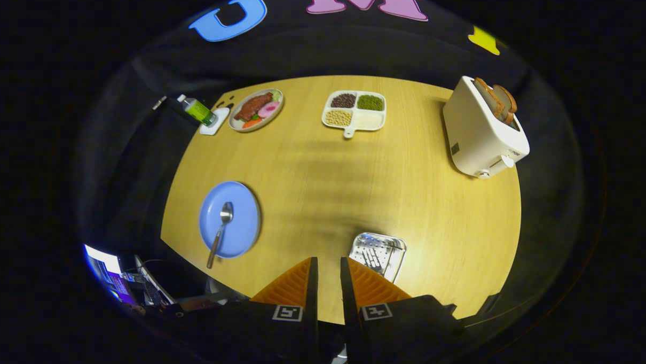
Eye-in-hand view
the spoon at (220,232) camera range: 365 millimeters.
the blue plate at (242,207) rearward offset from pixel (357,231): 74 millimeters.
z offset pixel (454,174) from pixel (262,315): 241 millimeters.
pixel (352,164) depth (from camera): 363 millimeters.
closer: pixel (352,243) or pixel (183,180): Pixel (352,243).
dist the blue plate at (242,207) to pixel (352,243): 267 millimeters.
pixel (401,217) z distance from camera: 296 millimeters.
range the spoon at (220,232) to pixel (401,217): 415 millimeters.
